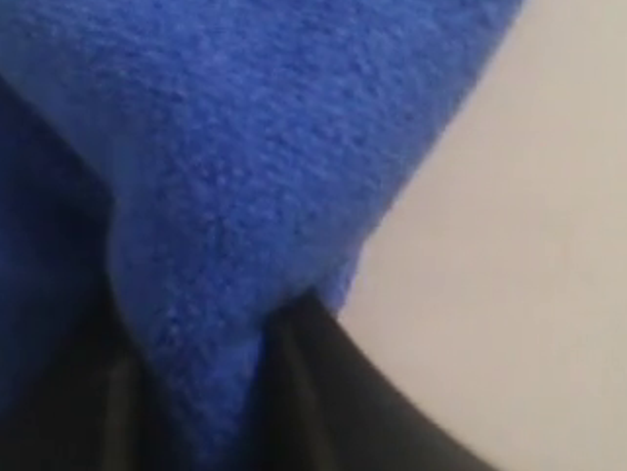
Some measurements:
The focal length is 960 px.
Is the blue cloth near (215, 131) or the spot at pixel (456, 368) the nearer one? Answer in a sentence. Answer: Of the blue cloth near (215, 131) and the spot at pixel (456, 368), the lower depth value goes to the blue cloth near (215, 131).
Tell which is farther away: the spot at pixel (547, 98) or the spot at pixel (165, 61). Answer in a sentence. Answer: Depth comparison of the spot at pixel (547, 98) and the spot at pixel (165, 61): the farther is the spot at pixel (547, 98).
In the actual world, the spot at pixel (372, 425) is how far from the blue cloth near (215, 131)? Answer in a sentence. Answer: distance from the spot at pixel (372, 425) to the blue cloth near (215, 131) is roughly 0.032 m
Need depth of the spot at pixel (120, 26) from the camera. Answer in a sentence. Answer: The distance between the lens and the spot at pixel (120, 26) is 0.094 m.
In this picture, how far from the camera is the spot at pixel (198, 253)? Answer in a sentence. Answer: Along the camera's viewing axis, the spot at pixel (198, 253) is 0.097 m out.
Find the depth of the spot at pixel (372, 425). Answer in a sentence. Answer: The z-distance from the camera to the spot at pixel (372, 425) is 0.088 m.
Camera-to-spot at pixel (586, 34) range? Answer in a sentence. Answer: From where the picture was taken, the spot at pixel (586, 34) is about 0.148 m away.
